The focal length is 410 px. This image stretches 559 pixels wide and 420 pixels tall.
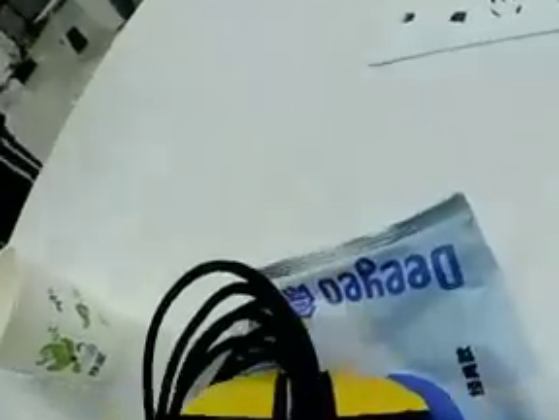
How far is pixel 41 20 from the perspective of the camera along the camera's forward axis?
12.999ft

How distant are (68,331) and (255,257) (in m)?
0.108

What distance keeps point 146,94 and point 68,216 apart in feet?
0.468

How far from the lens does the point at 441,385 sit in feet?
0.391

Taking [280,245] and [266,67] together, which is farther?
[266,67]

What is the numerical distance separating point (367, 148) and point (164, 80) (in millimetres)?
260

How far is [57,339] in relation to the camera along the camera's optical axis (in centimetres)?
18.3

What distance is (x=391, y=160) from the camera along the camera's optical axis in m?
0.185

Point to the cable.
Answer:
[233, 333]

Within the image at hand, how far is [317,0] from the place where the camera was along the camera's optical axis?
0.297 m

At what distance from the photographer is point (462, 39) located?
0.195 meters

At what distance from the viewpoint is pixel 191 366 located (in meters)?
0.162

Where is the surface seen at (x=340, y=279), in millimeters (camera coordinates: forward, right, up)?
(151, 23, -26)

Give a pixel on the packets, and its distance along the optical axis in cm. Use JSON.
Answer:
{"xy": [398, 294], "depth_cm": 13.5}

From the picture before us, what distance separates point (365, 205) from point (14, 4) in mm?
5479

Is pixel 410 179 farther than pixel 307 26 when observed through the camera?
No

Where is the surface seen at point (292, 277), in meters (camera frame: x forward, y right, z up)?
(0.165, 0.005, -0.027)

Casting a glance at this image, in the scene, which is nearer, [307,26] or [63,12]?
[307,26]

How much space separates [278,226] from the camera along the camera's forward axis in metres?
0.203

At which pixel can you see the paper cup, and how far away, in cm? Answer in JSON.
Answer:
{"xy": [43, 323], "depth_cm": 17.7}
